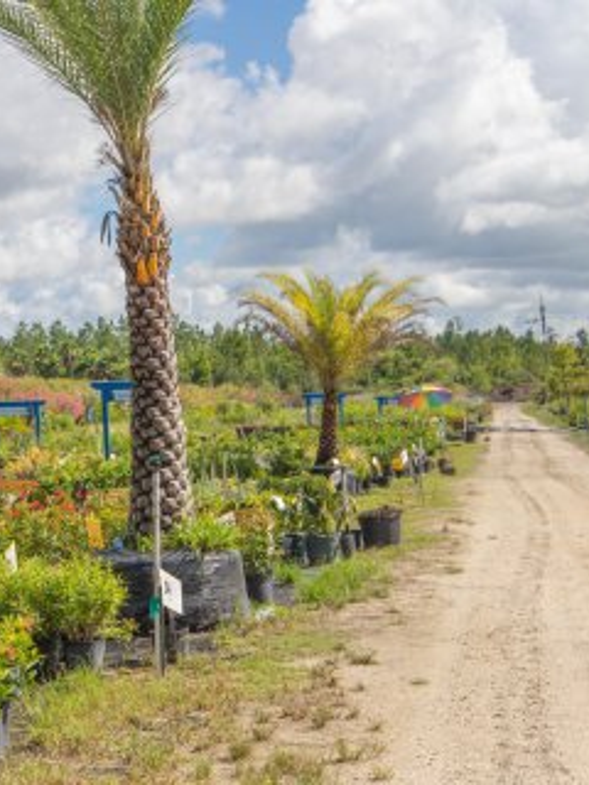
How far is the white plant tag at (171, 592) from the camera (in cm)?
838.3
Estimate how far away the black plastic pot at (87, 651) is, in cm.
839.8
